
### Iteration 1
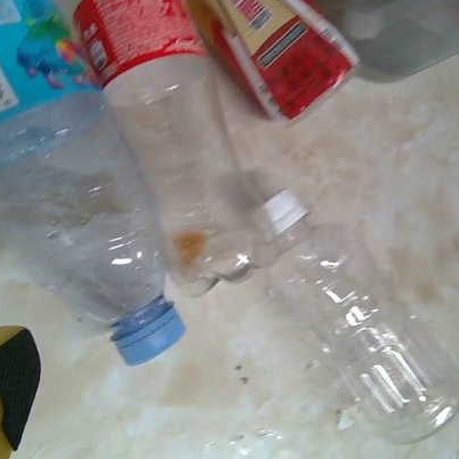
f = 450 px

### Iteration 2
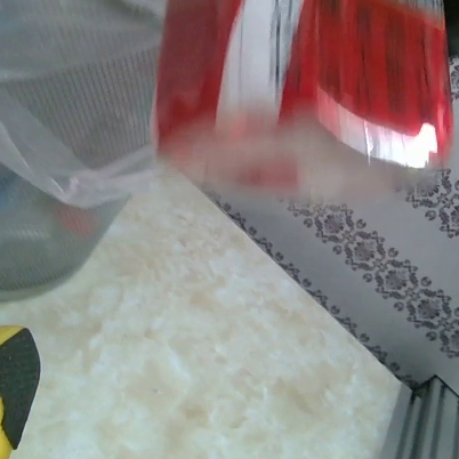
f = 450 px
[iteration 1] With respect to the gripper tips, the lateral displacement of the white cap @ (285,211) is 0.6 inches right.
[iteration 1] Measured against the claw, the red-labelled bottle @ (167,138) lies left.
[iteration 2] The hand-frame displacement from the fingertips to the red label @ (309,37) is 0.4 inches right, 2.3 inches up and 1.0 inches forward.
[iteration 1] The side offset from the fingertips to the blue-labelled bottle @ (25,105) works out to 3.6 inches left.
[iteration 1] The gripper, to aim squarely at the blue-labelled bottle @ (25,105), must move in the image up.
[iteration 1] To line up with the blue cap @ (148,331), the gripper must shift left.
